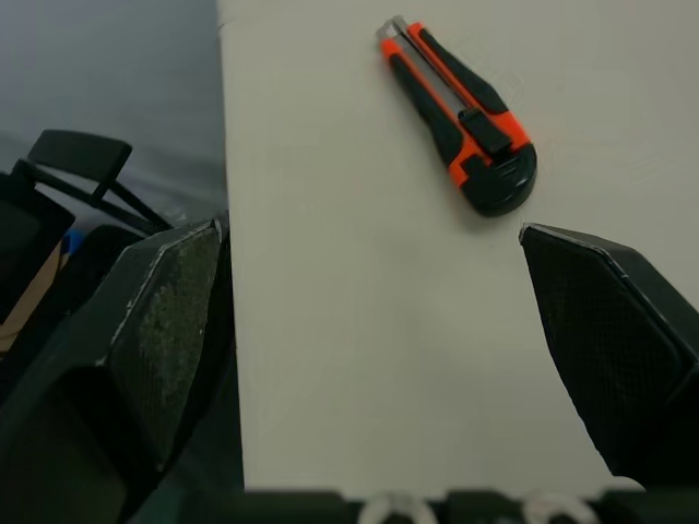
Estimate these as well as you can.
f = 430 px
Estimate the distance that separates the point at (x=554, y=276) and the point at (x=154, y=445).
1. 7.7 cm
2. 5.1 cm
1.
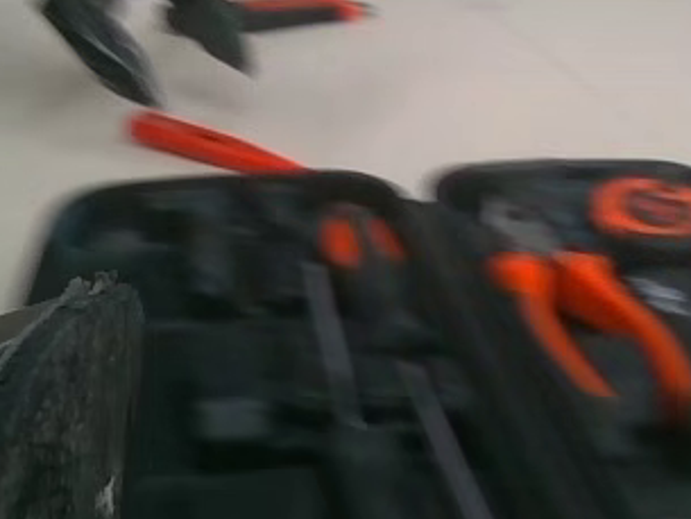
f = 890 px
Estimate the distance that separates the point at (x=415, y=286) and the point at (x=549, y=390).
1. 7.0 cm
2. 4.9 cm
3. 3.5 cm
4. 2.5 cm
1.
